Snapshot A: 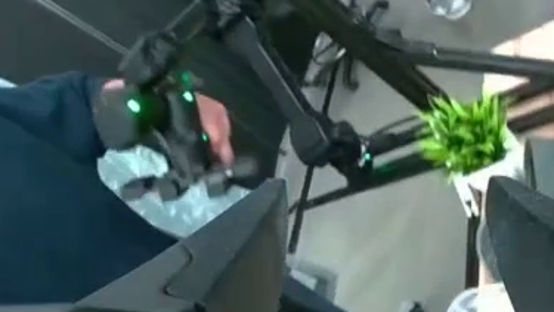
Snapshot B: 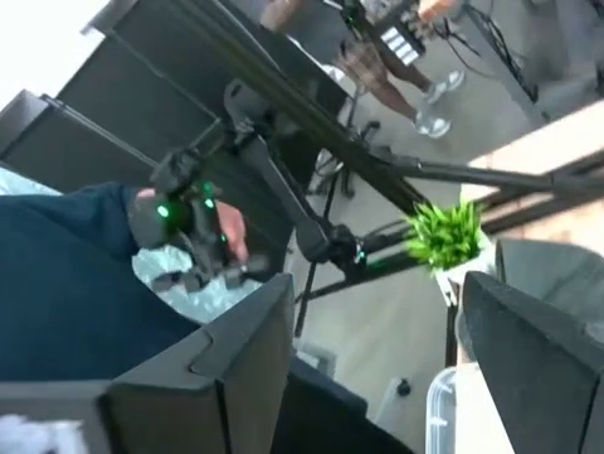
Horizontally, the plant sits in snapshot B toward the right.
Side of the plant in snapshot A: right.
